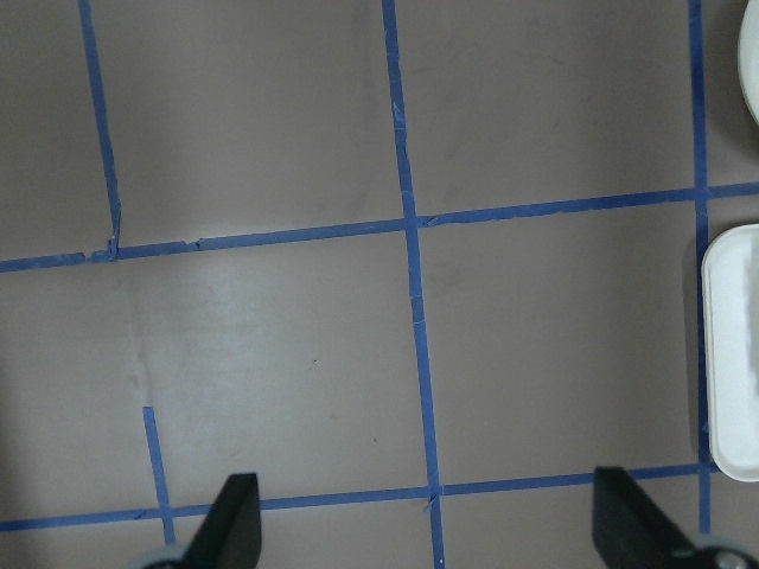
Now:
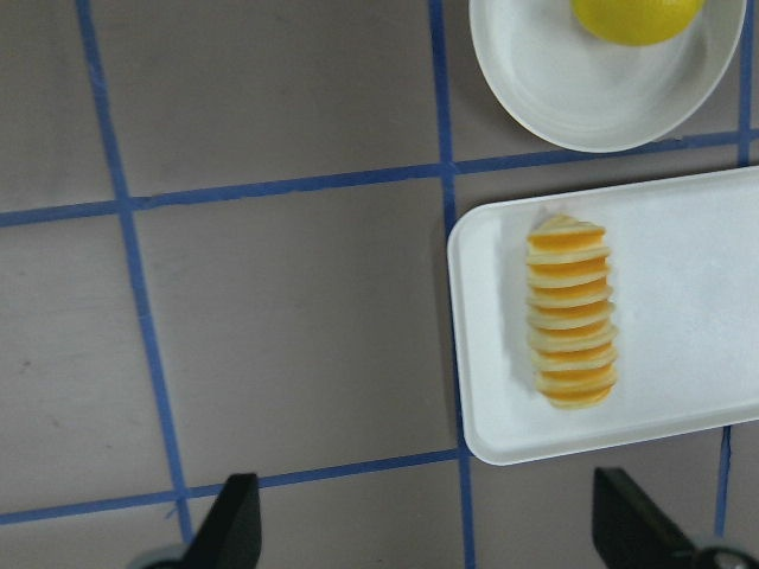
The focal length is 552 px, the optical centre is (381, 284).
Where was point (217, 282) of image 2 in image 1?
[484, 293]
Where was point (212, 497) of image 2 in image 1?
[463, 496]
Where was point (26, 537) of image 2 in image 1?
[291, 524]
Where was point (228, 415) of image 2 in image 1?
[482, 418]
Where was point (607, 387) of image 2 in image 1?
out of view
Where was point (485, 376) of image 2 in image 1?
[731, 392]
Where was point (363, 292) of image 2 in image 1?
[616, 306]
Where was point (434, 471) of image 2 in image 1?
[674, 485]
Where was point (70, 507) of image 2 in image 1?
[333, 498]
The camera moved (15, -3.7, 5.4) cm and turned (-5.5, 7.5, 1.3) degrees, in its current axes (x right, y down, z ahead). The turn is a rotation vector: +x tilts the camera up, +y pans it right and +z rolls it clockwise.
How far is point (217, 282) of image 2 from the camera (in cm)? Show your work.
In image 1: (484, 293)
Lens distortion: small
Corrected for the turn = (484, 293) rotated by (5.5, -7.5, -1.3) degrees = (410, 239)
Parallax in x = 410 - 217 = 193 px
Pixels from centre = 410 - 381 = 29 px
Depth = (focal length × move right - pixels from centre × move ahead) / parallax = (552 × 15 - 29 × 5.4) / 193 = (8280 - 156.6) / 193 = 8123.4 / 193 = 42.1 cm
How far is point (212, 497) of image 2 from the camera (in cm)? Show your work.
In image 1: (463, 496)
Lens distortion: small
Corrected for the turn = (463, 496) rotated by (5.5, -7.5, -1.3) degrees = (393, 434)
Parallax in x = 393 - 212 = 181 px
Pixels from centre = 393 - 381 = 12 px
Depth = (focal length × move right - pixels from centre × move ahead) / parallax = (552 × 15 - 12 × 5.4) / 181 = (8280 - 64.8) / 181 = 8215.2 / 181 = 45.4 cm
